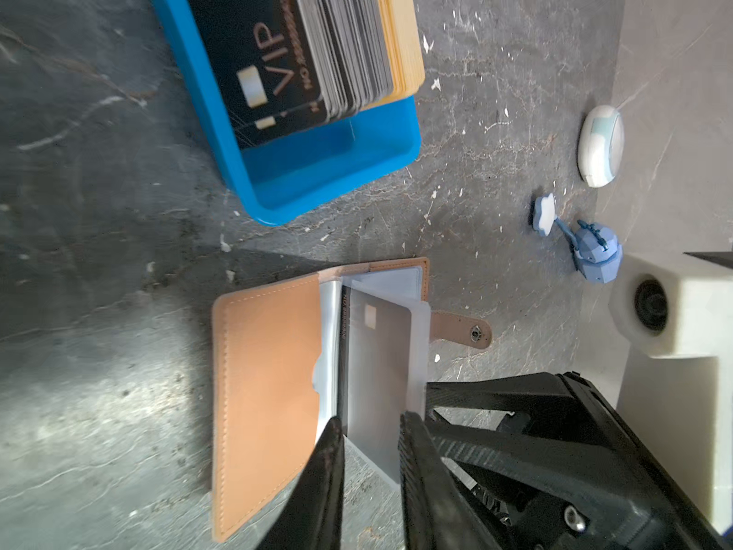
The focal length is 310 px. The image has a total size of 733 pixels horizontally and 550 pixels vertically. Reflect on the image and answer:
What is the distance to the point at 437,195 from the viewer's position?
0.24 m

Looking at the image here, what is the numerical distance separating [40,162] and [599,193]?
751 millimetres

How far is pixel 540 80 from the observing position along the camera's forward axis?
32.5 centimetres

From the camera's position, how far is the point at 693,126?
491 mm

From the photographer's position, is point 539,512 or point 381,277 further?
point 381,277

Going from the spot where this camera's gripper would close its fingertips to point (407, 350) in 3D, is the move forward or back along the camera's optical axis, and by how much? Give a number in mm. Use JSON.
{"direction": "forward", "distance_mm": 44}

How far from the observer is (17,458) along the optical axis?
109 millimetres

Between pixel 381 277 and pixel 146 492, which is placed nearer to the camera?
pixel 146 492

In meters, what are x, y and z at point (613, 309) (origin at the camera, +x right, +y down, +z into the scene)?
(0.106, 0.014, 0.130)

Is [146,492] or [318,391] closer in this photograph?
[146,492]

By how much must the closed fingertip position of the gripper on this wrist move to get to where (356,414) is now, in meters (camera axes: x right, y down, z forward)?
(-0.007, 0.026, 0.080)

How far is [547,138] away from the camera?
1.186ft

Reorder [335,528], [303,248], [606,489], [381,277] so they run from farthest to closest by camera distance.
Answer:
[381,277], [303,248], [606,489], [335,528]

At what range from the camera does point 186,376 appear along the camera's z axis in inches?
5.46

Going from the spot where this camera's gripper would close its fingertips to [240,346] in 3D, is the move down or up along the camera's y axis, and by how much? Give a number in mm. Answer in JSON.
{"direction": "up", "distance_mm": 18}

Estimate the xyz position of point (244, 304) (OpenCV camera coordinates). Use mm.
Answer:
(-51, 11, 131)

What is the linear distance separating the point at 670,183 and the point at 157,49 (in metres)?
0.73

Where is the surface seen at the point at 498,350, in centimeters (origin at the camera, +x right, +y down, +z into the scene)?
(15.2, 8.0, 35.2)

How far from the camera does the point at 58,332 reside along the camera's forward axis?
0.361ft

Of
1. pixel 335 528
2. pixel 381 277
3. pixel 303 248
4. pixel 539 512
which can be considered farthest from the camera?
pixel 381 277

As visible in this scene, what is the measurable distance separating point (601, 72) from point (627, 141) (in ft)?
0.52

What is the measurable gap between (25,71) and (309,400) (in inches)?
6.31

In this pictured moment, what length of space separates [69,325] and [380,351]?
121 mm

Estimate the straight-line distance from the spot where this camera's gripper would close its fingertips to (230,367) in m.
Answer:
0.07

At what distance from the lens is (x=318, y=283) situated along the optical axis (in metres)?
0.17

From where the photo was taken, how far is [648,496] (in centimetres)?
10.3

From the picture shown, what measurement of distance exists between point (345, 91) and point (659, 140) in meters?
0.69
